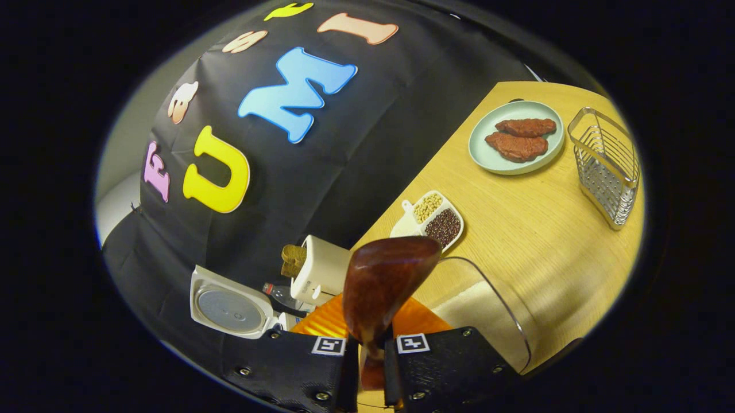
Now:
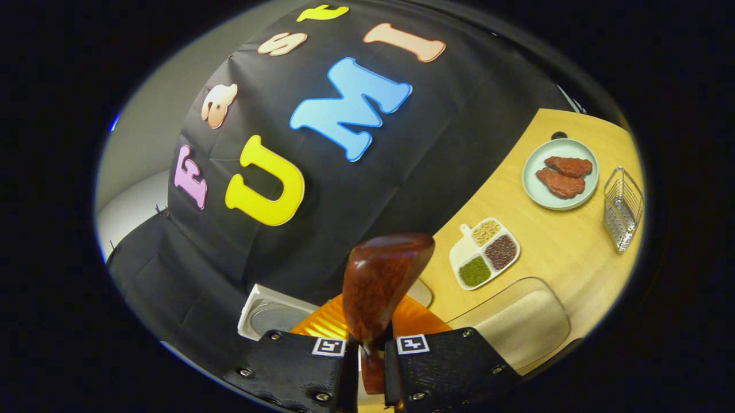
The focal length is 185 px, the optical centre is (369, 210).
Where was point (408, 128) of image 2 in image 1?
[349, 106]
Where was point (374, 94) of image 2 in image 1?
[318, 77]
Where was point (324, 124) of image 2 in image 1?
[268, 109]
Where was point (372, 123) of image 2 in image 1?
[315, 105]
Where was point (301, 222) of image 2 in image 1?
[252, 208]
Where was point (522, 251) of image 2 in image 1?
[467, 227]
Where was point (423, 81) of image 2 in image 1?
[371, 62]
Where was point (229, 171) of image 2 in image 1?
[186, 162]
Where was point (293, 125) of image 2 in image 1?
[240, 113]
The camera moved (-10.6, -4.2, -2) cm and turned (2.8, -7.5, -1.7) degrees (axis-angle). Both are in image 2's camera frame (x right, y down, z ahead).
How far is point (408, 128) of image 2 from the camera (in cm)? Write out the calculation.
Same point in image 1: (349, 106)
Lens distortion: too large to triangulate
Estimated depth ≈ 50.1 cm
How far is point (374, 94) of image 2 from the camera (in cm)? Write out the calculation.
Same point in image 1: (318, 77)
Lens distortion: too large to triangulate
Estimated depth ≈ 46.4 cm
